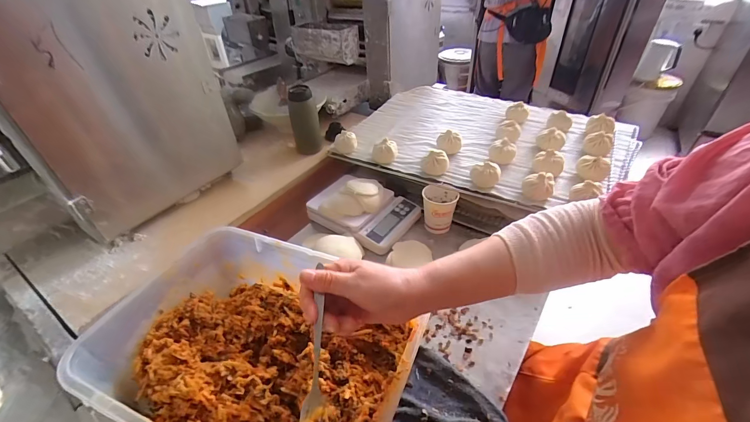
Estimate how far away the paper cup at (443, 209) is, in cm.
69.7
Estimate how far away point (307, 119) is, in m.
0.85
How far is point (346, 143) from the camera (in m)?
0.80
